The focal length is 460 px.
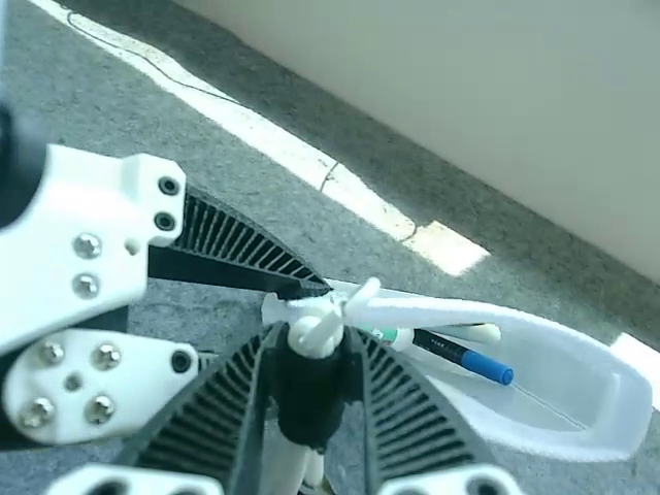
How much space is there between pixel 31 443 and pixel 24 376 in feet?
0.049

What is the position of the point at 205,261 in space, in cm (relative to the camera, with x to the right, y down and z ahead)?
(-4.2, 0.4, 14.4)

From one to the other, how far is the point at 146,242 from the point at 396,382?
7.6cm

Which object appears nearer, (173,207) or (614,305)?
(173,207)

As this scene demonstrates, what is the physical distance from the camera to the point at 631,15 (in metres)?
0.363

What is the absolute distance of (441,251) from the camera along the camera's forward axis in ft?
1.376

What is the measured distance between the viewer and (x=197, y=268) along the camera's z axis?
5.75 inches

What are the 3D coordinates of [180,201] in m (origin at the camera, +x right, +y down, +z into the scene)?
(-0.048, -0.014, 0.139)

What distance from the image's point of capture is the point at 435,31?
1.451ft

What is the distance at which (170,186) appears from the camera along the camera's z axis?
0.462ft

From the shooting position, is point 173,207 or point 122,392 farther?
point 173,207

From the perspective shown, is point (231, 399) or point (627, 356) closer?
point (231, 399)

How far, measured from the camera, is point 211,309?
31.1 centimetres

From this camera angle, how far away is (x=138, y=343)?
4.45 inches

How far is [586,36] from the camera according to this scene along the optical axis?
1.272ft

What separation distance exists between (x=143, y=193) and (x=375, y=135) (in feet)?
1.313

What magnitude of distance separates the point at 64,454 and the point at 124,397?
171 millimetres

